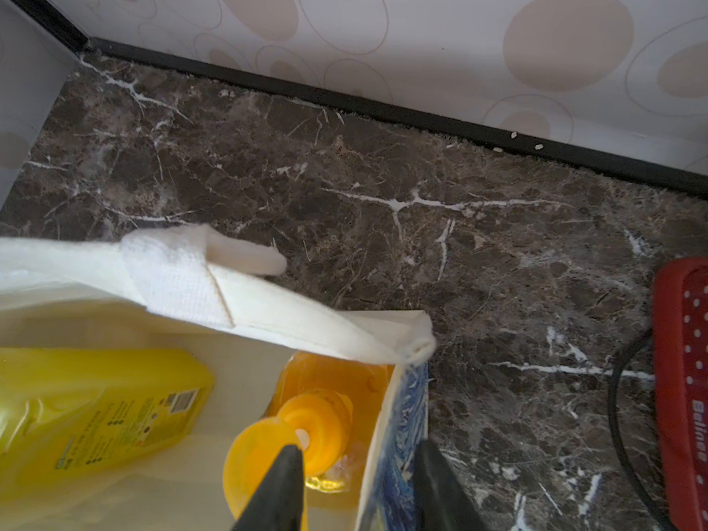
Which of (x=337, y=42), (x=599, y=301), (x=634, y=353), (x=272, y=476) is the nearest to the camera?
(x=272, y=476)

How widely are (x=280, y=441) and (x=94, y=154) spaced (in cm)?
57.7

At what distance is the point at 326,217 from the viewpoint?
1.394 ft

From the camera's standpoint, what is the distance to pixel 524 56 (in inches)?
13.12

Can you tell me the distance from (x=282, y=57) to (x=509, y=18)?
29.7 cm

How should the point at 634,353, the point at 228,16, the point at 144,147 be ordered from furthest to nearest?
1. the point at 144,147
2. the point at 228,16
3. the point at 634,353

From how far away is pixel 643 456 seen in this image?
0.31 m

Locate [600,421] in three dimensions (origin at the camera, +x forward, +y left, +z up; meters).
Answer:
(0.324, -0.241, -0.141)

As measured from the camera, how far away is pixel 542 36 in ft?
1.01

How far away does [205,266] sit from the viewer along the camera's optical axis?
112mm

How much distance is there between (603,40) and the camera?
0.953 feet

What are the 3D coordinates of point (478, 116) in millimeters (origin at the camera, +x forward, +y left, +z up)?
(422, -157, 174)

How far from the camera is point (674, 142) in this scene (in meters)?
0.35

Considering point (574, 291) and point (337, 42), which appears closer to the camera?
point (574, 291)

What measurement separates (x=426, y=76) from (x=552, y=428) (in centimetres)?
38.5

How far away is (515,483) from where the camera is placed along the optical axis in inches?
12.86

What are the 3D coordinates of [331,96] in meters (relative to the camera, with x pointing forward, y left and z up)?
(0.477, 0.031, 0.222)

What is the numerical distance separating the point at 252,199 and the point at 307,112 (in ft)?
0.44

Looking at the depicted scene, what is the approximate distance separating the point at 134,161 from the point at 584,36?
1.875 feet

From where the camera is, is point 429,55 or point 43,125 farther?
point 43,125

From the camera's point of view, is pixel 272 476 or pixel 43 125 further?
pixel 43 125

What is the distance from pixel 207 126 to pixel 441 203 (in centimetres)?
35.1

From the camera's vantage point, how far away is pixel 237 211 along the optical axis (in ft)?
1.48
